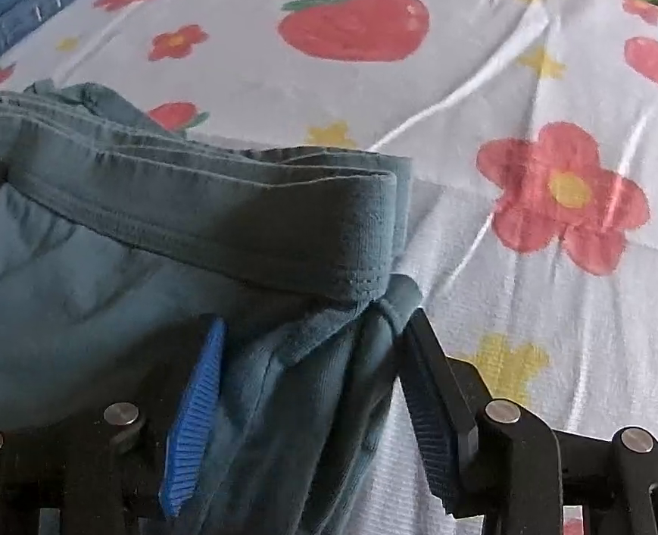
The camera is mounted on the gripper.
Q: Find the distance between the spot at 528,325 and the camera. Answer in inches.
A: 5.1
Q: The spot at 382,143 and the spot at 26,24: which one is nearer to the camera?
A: spot at 382,143
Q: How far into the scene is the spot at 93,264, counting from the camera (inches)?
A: 5.3
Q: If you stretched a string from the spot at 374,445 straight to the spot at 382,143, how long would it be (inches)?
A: 4.2
